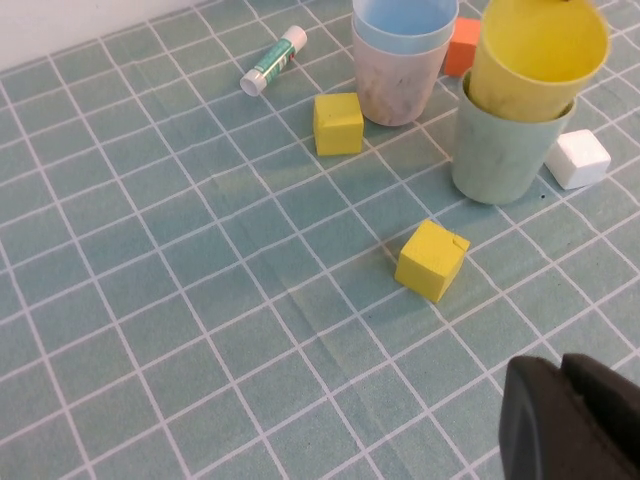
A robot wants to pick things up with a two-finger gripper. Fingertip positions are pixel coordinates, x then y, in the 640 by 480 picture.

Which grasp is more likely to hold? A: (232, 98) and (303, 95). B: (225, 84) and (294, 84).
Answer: B

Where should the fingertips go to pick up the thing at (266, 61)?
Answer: [[256, 59], [297, 73]]

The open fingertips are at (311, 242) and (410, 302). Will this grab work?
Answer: No

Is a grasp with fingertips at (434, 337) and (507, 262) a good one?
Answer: No

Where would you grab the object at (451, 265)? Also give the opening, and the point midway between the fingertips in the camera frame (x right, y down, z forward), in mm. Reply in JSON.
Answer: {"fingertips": [[393, 248], [465, 289]], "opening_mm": 58, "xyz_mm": [75, 15, 428]}

